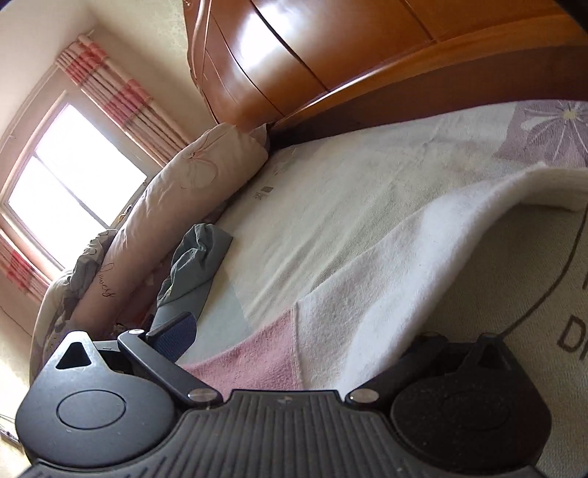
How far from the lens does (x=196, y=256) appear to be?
440 millimetres

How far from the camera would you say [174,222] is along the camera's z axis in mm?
663

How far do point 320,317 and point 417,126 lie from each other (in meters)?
0.245

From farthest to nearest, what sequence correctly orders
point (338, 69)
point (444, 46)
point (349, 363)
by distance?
point (338, 69) → point (444, 46) → point (349, 363)

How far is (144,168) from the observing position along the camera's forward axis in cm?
218.8

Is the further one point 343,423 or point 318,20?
point 318,20

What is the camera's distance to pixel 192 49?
921 mm

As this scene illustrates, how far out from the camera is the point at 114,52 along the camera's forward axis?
65.02 inches

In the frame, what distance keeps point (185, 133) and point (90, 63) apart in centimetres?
126.5

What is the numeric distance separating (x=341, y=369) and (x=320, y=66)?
0.444m

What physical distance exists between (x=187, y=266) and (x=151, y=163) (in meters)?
2.158

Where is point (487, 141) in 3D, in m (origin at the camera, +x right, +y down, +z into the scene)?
(0.161, -0.089, 0.161)

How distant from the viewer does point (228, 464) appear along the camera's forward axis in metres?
0.038

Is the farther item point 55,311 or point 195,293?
point 55,311

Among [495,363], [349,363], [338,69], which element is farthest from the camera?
[338,69]

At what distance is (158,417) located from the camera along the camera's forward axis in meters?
0.048

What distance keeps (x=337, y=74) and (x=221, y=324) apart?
0.404m

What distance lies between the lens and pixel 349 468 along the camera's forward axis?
37mm

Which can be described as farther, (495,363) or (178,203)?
(178,203)

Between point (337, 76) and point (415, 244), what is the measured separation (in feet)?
1.215

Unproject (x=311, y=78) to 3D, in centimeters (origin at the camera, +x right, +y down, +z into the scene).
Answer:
(4.8, -31.7, 42.5)

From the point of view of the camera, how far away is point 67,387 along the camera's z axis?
4.7 cm

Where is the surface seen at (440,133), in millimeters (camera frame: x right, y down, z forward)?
(153, -117, 219)
